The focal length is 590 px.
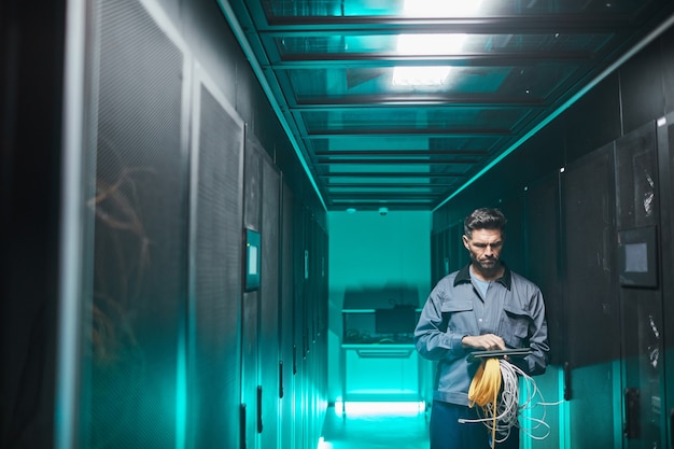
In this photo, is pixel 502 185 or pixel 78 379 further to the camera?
pixel 502 185

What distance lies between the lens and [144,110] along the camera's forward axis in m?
1.28

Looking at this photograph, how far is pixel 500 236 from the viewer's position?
3.38 metres

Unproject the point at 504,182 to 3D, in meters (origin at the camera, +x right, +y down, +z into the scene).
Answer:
(1.28, -0.32, 4.50)

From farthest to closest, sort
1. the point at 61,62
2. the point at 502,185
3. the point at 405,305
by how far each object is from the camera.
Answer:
the point at 405,305 > the point at 502,185 > the point at 61,62

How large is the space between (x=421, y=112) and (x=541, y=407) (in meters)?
2.00

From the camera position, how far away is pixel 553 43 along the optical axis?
2590 mm

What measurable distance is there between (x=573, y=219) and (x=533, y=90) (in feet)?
2.39

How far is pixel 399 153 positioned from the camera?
4.73 m

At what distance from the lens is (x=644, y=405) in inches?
92.7

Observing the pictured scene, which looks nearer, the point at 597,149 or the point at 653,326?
the point at 653,326

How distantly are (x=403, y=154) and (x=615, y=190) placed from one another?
231 centimetres

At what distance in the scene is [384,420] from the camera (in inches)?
298

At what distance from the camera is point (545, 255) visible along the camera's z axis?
11.7 feet

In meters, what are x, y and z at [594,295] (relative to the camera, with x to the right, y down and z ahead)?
(1.24, 0.34, 2.85)

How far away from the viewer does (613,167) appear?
2.62 m

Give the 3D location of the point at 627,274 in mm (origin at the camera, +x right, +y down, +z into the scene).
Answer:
(1213, 207, 2469)

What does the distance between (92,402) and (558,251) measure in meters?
2.89

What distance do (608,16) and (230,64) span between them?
4.69 feet

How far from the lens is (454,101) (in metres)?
3.35

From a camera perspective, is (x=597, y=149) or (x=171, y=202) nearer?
(x=171, y=202)

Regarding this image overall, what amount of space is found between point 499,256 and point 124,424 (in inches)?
105

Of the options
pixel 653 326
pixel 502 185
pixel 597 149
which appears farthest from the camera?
pixel 502 185
